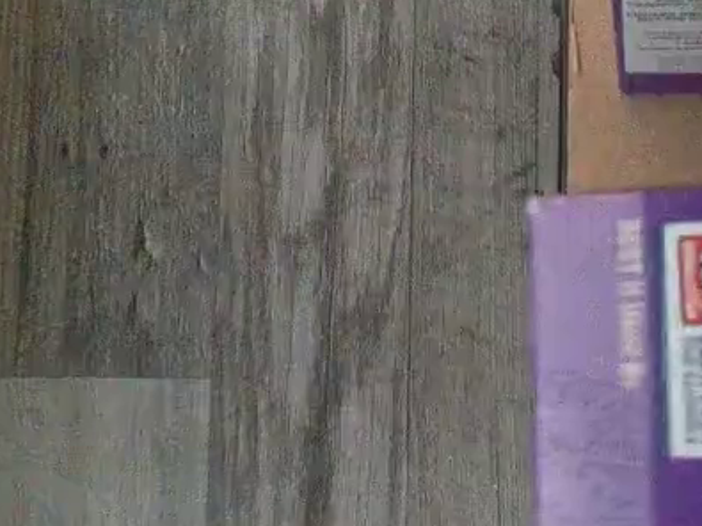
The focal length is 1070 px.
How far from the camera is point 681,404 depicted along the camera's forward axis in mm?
111

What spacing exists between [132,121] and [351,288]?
0.112 m

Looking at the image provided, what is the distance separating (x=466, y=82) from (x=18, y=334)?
20.0 centimetres

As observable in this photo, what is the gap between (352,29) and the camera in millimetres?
415

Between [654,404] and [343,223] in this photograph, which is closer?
[654,404]

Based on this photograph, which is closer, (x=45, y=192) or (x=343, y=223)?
(x=343, y=223)

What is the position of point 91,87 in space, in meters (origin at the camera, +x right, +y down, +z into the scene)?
(-0.102, -0.069, 0.440)

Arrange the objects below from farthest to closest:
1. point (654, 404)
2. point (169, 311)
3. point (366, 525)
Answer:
point (169, 311)
point (366, 525)
point (654, 404)

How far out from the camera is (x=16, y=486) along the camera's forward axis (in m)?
0.426

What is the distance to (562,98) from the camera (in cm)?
32.8

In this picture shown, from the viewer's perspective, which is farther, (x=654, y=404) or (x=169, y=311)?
(x=169, y=311)

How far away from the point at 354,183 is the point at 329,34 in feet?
0.196

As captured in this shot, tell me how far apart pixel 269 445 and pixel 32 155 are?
151 millimetres

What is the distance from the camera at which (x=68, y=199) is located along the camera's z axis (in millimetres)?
436

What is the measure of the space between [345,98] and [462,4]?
0.188ft

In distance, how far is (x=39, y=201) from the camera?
43.9cm

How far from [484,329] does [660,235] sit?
0.277 m

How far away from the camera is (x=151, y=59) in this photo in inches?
17.11

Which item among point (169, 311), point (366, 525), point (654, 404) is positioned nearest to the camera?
point (654, 404)

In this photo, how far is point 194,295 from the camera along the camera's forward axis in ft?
1.370

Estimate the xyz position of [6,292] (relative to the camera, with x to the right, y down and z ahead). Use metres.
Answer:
(-0.134, 0.012, 0.438)

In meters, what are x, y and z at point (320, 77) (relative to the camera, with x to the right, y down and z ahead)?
(-0.012, -0.072, 0.416)

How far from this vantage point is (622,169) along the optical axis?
31.4cm
